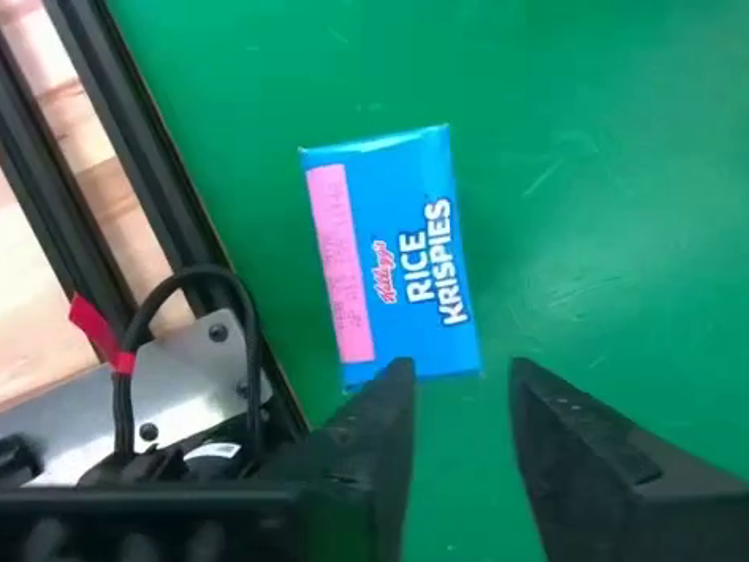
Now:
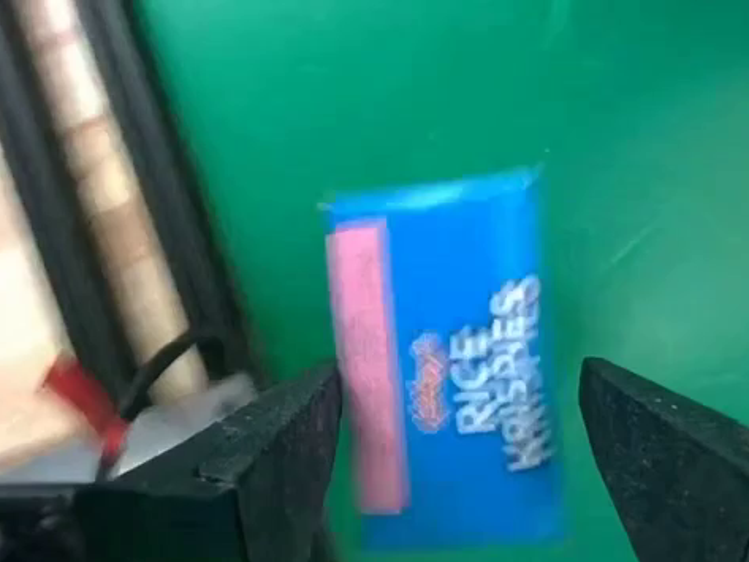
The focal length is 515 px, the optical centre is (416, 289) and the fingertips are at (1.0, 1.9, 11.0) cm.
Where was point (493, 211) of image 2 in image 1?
[421, 153]
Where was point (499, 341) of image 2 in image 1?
[433, 237]
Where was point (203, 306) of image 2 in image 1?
[186, 249]
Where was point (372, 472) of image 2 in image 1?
[350, 334]
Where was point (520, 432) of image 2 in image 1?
[450, 297]
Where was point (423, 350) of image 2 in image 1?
[381, 246]
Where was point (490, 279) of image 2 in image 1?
[423, 195]
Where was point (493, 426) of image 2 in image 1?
[432, 294]
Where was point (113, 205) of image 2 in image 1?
[92, 164]
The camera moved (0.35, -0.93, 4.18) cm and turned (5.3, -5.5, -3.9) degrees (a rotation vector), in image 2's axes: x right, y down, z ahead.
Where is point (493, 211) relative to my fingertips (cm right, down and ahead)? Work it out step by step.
Same point in image 1: (421, 153)
Lens distortion: small, but the point shifts too little to triangulate reliably
Depth by eye ≈ 9.6 cm
Right of the camera = (x − centre x) × depth / focal length = (493 − 416) × 9.6 / 515 = 1.4 cm
Down from the camera = (y − centre y) × depth / focal length = (211 − 289) × 9.6 / 515 = -1.5 cm
From the fingertips = (right, down, depth) − fingertips = (1.4, -1.5, 9.6) − (1.0, 1.9, 11.0) = (0.4, -3.4, -1.4) cm
Between the fingers? no
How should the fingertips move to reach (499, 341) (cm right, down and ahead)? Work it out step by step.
Same point in image 1: (433, 237)
Lens distortion: small
Without the rotation = (433, 237) rotated by (-5.3, 5.5, 3.9) degrees = (484, 288)
Parallax in y = 288 − 341 = -53 px
Pixels from centre = 288 − 289 = -1 px
Depth = (focal length × move down − pixels from centre × move ahead) / parallax = (515 × (-0.93) − (-1) × 4.18) / (-53) = (-478.95 − (-4.18)) / (-53) = -474.77 / (-53) = 9.0 cm
Right of the camera = (x − centre x) × depth / focal length = (499 − 416) × 9.0 / 515 = 1.5 cm
Down from the camera = (y − centre y) × depth / focal length = (341 − 289) × 9.0 / 515 = 0.9 cm
From the fingertips = (right, down, depth) − fingertips = (1.5, 0.9, 9.0) − (1.0, 1.9, 11.0) = (0.5, -1.0, -2.0) cm
Between the fingers? maybe
